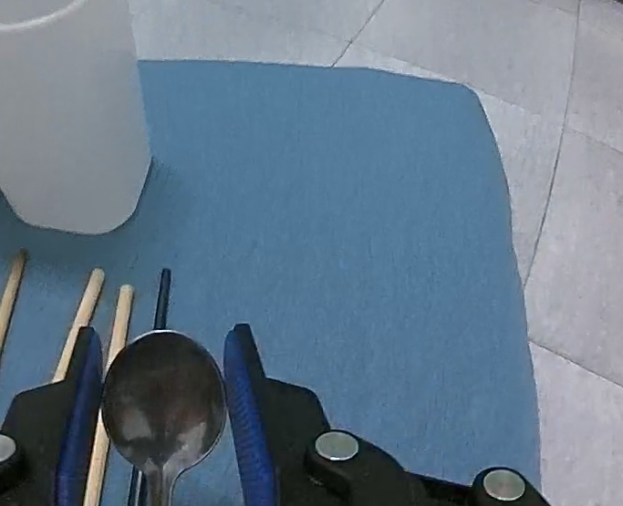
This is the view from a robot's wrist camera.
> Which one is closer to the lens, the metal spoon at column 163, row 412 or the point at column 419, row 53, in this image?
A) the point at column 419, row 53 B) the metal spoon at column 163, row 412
B) the metal spoon at column 163, row 412
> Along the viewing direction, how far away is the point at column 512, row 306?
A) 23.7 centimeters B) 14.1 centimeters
A) 23.7 centimeters
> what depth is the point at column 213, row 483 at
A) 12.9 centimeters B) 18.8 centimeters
B) 18.8 centimeters
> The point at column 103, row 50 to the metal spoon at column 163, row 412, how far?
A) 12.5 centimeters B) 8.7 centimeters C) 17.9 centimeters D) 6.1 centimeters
A) 12.5 centimeters
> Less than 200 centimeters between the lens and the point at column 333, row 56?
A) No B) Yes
B) Yes
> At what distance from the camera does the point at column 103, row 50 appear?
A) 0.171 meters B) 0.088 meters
A) 0.171 meters
